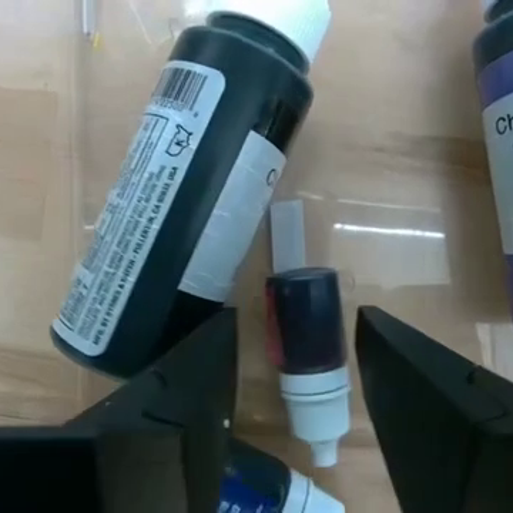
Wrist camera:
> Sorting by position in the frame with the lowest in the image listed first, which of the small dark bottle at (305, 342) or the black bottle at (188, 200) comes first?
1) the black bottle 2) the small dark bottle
2
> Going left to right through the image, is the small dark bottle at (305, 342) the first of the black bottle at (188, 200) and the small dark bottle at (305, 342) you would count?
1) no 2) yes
1
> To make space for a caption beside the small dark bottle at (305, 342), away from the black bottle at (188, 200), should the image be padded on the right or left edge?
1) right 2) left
1
